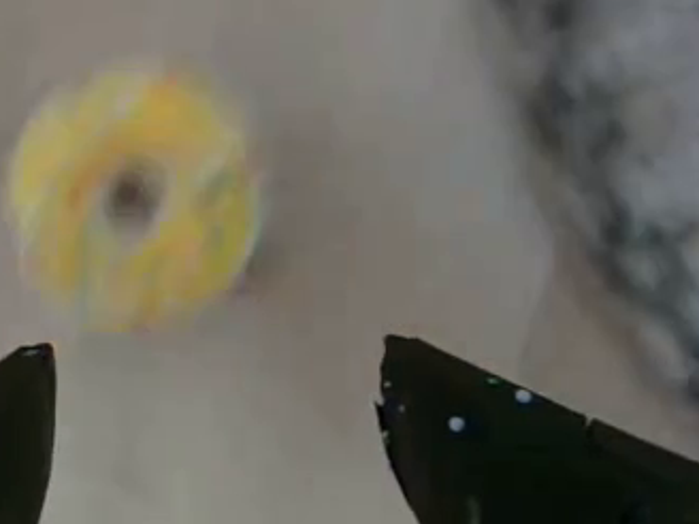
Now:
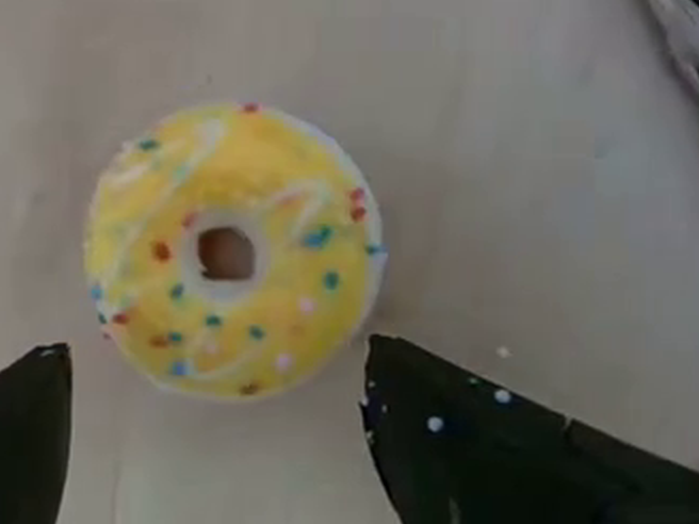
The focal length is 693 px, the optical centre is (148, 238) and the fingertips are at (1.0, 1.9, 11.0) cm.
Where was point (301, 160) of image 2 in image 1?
[201, 131]
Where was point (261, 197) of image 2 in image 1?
[165, 160]
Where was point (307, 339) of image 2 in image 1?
[196, 281]
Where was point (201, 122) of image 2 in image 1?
[117, 89]
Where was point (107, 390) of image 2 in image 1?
[19, 320]
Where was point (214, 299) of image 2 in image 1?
[118, 243]
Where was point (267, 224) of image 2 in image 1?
[169, 183]
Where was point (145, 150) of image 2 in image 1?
[69, 104]
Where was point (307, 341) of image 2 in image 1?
[196, 283]
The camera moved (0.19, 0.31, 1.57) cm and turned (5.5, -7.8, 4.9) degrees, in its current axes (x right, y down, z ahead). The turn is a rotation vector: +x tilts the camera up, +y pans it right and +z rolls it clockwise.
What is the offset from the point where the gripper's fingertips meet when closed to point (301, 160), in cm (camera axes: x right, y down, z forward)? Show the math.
Same point in image 1: (201, 131)
Lens distortion: small
Corrected for the turn = (201, 131) rotated by (-5.5, 7.8, -4.9) degrees = (290, 189)
Disparity in y = 189 − 160 = 29 px
Pixels from centre = 189 − 238 = -49 px
Depth = (focal length × move down − pixels from centre × move ahead) / disparity = (693 × 0.31 − (-49) × 1.57) / 29 = (214.83 − (-76.93)) / 29 = 291.76 / 29 = 10.1 cm
Right of the camera = (x − centre x) × depth / focal length = (301 − 148) × 10.1 / 693 = 2.2 cm
Down from the camera = (y − centre y) × depth / focal length = (160 − 238) × 10.1 / 693 = -1.1 cm
From the fingertips = (right, down, depth) − fingertips = (2.2, -1.1, 10.1) − (1.0, 1.9, 11.0) = (1.2, -3.0, -0.9) cm
Between the fingers? no
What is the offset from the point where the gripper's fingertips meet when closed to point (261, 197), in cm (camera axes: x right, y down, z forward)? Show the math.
Same point in image 1: (165, 160)
Lens distortion: small
Corrected for the turn = (165, 160) rotated by (-5.5, 7.8, -4.9) degrees = (256, 221)
Disparity in y = 221 − 197 = 24 px
Pixels from centre = 221 − 238 = -17 px
Depth = (focal length × move down − pixels from centre × move ahead) / disparity = (693 × 0.31 − (-17) × 1.57) / 24 = (214.83 − (-26.69)) / 24 = 241.52 / 24 = 10.1 cm
Right of the camera = (x − centre x) × depth / focal length = (261 − 148) × 10.1 / 693 = 1.6 cm
Down from the camera = (y − centre y) × depth / focal length = (197 − 238) × 10.1 / 693 = -0.6 cm
From the fingertips = (right, down, depth) − fingertips = (1.6, -0.6, 10.1) − (1.0, 1.9, 11.0) = (0.6, -2.5, -0.9) cm
Between the fingers? no
